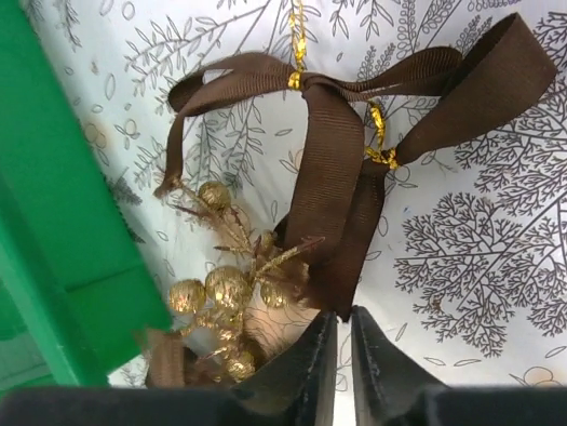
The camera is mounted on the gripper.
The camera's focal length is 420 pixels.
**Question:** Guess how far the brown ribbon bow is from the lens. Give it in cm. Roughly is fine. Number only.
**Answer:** 12

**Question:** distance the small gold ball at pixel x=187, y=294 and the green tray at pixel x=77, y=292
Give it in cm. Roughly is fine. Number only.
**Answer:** 4

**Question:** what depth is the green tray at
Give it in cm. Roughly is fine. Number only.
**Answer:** 16

